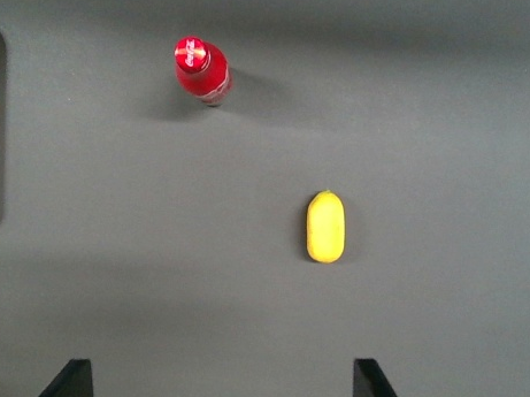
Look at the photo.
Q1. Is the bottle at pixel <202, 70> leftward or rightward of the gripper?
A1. Left

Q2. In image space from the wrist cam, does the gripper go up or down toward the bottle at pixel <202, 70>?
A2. Up

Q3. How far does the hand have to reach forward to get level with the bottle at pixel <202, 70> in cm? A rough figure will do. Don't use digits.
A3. Twenty-five centimetres

